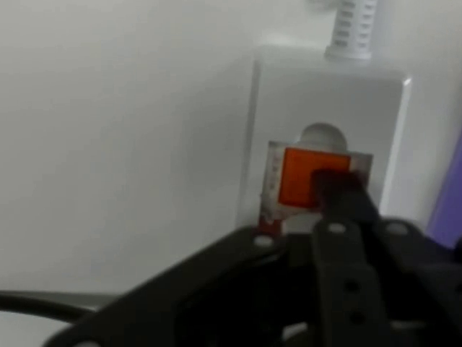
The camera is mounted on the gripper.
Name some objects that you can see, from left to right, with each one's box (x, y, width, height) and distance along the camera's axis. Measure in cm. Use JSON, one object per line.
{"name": "white power strip", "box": [237, 46, 172, 180], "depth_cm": 16.0}
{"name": "white rounded object", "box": [296, 123, 52, 29], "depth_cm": 16.3}

